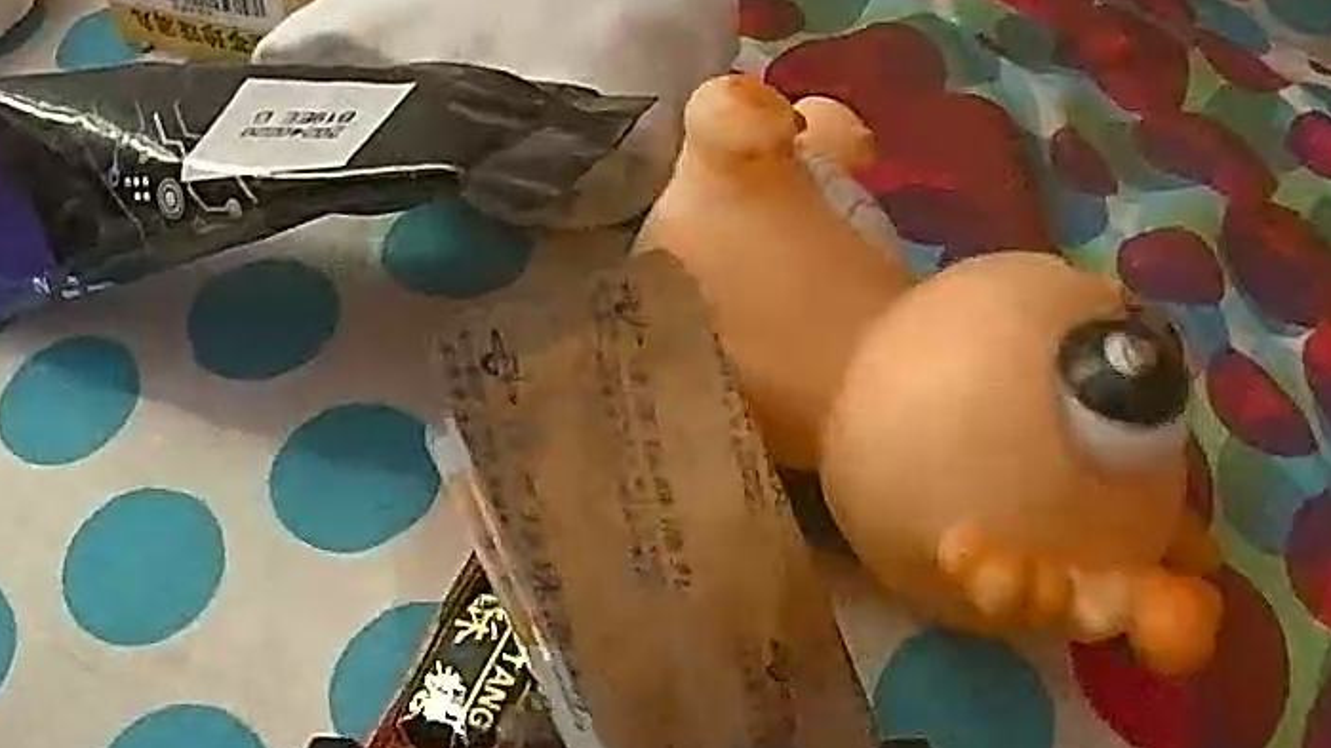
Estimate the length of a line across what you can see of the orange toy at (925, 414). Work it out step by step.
Actual size ~ 3.8 cm
Edges: (845, 539), (1028, 254)
Size in pixels = sqrt((1028 - 845)**2 + (539 - 254)**2) = 339 px
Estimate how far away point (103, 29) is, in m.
0.217
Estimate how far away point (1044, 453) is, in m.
0.113
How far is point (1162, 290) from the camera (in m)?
0.177
